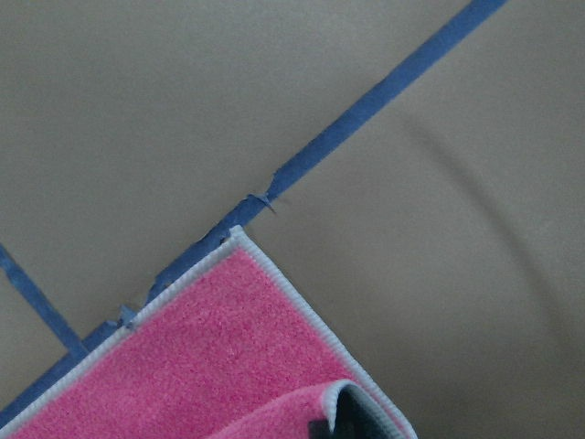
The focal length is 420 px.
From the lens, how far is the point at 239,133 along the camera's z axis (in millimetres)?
205

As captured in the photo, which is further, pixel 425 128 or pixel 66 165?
pixel 66 165

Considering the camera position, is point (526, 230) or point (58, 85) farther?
point (58, 85)

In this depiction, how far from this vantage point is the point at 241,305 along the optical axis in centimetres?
20.8

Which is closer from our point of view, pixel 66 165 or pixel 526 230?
pixel 526 230

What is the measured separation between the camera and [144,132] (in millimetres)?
211

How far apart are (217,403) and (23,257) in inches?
5.07

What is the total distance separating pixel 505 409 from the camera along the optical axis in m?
0.199

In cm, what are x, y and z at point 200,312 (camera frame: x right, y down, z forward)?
(-4.6, 4.7, 21.1)

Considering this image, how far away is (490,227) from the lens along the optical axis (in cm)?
19.3

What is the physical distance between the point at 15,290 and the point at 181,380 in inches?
4.07

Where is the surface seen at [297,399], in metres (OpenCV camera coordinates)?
(0.002, 0.074, 0.174)

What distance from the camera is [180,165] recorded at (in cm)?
21.0

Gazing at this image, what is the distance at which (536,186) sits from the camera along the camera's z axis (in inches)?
7.46

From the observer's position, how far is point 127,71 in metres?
0.209

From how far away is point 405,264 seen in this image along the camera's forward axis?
200 mm

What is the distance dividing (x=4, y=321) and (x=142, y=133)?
0.129m

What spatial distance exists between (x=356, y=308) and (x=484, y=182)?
84 mm

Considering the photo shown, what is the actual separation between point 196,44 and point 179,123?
38 millimetres

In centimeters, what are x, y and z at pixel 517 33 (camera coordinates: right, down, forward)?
(9.9, -8.1, 18.5)

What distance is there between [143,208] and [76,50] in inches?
3.36
